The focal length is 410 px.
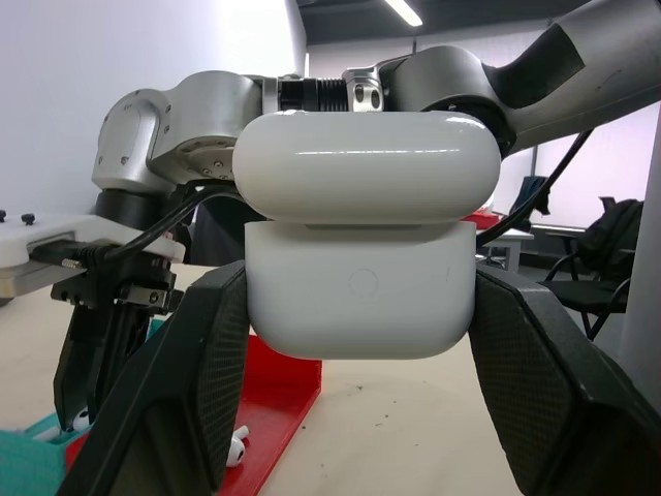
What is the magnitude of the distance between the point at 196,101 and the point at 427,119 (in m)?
0.188

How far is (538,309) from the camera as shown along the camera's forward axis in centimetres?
7.1

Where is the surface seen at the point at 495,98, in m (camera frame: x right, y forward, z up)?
(0.096, 0.235, 0.088)

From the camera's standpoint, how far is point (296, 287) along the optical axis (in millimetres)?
87

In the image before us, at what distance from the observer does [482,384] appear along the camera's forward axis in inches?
3.46

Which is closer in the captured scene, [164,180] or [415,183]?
[415,183]

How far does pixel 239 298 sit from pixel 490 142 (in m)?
0.060

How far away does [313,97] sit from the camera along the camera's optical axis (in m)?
0.245

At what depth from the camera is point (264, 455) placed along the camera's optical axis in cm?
25.8

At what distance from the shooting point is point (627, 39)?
0.219m

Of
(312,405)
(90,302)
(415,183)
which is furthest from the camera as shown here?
(312,405)

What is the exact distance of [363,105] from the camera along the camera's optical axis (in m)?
0.239

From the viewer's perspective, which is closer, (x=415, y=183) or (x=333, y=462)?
(x=415, y=183)

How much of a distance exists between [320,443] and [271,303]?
0.234 m

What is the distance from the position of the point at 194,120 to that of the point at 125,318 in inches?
4.68

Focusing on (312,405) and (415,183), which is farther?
(312,405)

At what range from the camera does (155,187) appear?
0.818 feet

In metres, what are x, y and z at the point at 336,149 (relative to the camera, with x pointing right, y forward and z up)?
(0.001, 0.077, 0.019)

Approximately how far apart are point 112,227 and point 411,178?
195mm

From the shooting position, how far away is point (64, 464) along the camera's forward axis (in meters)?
0.197

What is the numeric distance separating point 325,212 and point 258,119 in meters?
0.024

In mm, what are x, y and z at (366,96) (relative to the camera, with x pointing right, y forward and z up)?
(21, 240, 90)

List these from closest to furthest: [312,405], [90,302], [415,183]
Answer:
1. [415,183]
2. [90,302]
3. [312,405]
